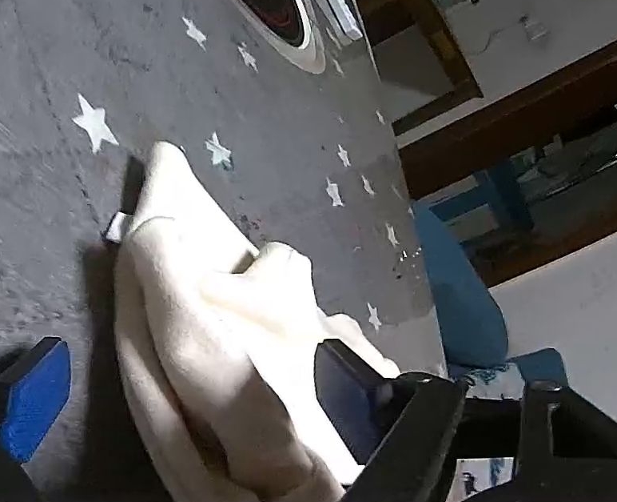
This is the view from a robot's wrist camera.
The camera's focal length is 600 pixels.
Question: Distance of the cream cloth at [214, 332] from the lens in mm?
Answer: 163 mm.

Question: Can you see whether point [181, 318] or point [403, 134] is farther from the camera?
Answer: Point [403, 134].

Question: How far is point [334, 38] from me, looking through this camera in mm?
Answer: 700 mm.

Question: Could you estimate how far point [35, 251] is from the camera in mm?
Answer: 170 mm.

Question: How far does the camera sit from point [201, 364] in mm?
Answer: 158 mm.

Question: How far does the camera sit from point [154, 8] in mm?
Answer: 304 mm.

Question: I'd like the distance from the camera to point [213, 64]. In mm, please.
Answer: 344 mm.

